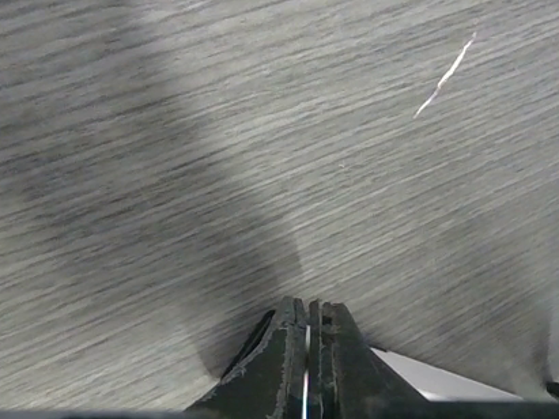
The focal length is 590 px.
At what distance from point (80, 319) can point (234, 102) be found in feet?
0.203

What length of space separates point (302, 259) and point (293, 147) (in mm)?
34

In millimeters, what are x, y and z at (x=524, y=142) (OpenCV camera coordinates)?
(76, -21, 176)

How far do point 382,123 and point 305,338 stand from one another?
2.55 inches

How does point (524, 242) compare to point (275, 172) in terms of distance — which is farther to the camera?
point (524, 242)

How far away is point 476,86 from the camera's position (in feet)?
0.518

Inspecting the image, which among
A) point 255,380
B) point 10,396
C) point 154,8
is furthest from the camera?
point 10,396

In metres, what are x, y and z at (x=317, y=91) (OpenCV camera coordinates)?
(0.009, -0.027, 0.139)

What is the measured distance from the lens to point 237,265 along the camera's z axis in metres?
0.153

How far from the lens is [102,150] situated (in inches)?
4.90

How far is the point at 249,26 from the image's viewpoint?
0.125m

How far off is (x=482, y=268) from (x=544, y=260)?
0.032 meters

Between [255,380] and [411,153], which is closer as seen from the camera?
[255,380]

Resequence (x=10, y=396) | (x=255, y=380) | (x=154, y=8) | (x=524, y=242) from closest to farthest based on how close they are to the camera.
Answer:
(x=255, y=380) → (x=154, y=8) → (x=10, y=396) → (x=524, y=242)

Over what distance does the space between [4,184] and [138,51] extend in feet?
0.121

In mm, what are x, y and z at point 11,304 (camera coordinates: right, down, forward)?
(-58, 21, 132)

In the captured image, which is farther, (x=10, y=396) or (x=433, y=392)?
(x=433, y=392)

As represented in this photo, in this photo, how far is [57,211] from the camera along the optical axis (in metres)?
0.126

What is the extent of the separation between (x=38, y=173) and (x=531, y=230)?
157 millimetres

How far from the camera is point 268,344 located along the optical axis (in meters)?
0.106

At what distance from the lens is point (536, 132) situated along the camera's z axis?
17.6cm

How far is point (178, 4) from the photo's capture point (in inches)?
4.61

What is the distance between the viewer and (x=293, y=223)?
154mm
